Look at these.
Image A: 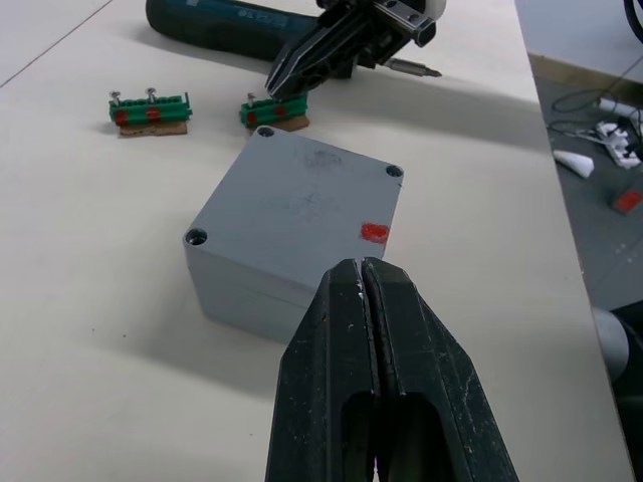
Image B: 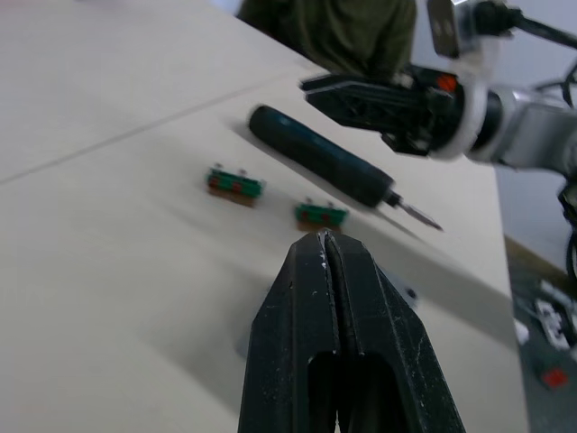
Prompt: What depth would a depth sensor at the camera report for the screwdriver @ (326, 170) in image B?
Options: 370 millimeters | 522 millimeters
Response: 370 millimeters

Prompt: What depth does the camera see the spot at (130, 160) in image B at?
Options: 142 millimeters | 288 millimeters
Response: 288 millimeters

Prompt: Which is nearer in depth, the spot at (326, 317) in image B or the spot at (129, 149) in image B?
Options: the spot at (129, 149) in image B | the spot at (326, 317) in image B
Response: the spot at (326, 317) in image B

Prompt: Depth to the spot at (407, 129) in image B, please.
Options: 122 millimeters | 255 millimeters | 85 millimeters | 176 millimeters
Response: 255 millimeters

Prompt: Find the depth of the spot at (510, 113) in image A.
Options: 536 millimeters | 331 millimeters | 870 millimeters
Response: 331 millimeters

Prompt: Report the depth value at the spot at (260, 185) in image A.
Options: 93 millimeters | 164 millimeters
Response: 164 millimeters

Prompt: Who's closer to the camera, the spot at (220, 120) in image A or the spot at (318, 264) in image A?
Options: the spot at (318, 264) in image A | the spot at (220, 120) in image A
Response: the spot at (318, 264) in image A

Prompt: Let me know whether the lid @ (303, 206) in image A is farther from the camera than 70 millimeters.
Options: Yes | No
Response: Yes

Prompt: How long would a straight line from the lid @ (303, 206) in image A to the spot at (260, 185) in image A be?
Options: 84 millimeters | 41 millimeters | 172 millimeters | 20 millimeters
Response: 20 millimeters

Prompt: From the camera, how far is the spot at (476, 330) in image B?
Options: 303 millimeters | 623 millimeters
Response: 303 millimeters

